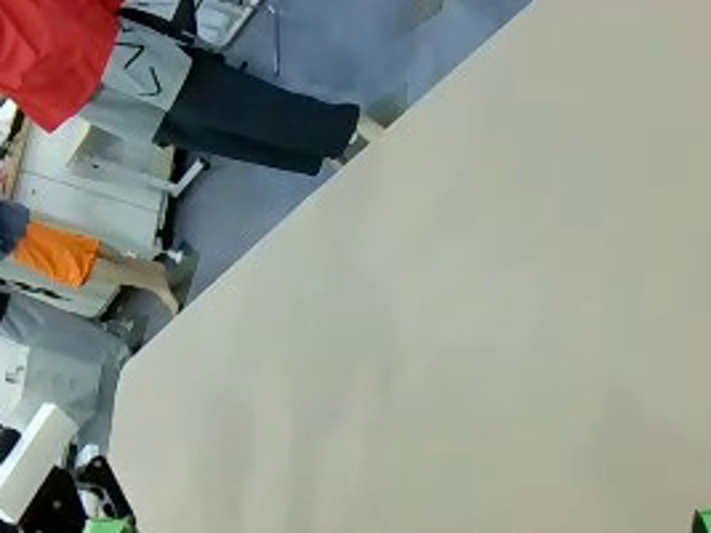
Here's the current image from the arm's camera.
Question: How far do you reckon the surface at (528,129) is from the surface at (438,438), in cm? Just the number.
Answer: 19.7

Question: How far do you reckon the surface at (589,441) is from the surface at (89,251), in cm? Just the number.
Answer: 420.2

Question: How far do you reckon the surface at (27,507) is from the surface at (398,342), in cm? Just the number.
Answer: 27.3

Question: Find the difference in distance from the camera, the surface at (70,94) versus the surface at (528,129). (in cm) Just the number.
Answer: 172.1

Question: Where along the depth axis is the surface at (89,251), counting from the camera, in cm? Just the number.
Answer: 443.0

